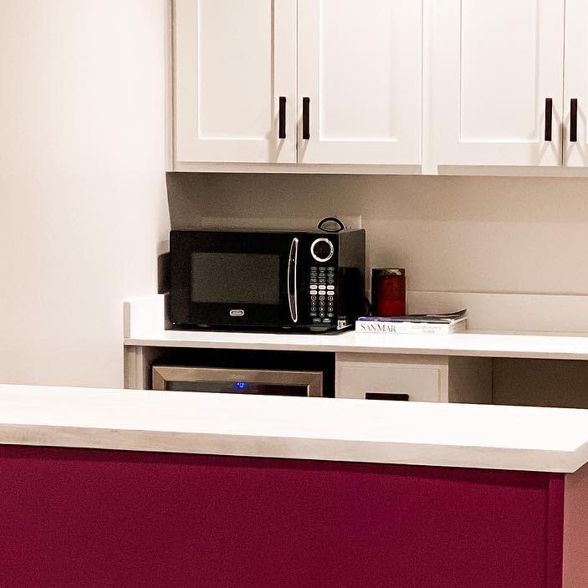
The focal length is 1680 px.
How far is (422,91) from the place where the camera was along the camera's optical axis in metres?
4.30

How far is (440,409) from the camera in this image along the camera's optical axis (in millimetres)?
2899

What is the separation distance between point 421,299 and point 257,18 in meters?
0.89

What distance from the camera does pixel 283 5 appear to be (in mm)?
4387

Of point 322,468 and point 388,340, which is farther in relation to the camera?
point 388,340

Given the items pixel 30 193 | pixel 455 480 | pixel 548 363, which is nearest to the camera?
pixel 455 480

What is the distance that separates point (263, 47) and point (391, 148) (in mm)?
433

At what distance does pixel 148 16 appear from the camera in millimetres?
4364

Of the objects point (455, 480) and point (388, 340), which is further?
point (388, 340)

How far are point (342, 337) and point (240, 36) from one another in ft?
2.76

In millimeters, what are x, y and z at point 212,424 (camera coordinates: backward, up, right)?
(-2744, -213, -134)

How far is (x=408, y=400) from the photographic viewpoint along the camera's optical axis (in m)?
4.14

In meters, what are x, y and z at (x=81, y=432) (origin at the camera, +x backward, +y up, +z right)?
(-2.72, -0.22, -0.34)

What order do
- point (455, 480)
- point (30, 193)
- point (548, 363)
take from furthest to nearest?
1. point (548, 363)
2. point (30, 193)
3. point (455, 480)

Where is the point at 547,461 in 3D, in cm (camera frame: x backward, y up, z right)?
(-247, -25, 38)

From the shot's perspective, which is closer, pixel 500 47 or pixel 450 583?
pixel 450 583

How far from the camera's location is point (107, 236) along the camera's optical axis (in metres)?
4.12

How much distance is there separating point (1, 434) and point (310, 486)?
524mm

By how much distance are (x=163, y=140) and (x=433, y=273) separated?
2.72ft

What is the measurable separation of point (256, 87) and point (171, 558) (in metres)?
1.98

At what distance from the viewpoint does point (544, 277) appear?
4.56 m

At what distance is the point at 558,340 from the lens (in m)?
4.24

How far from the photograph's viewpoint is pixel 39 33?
3765mm
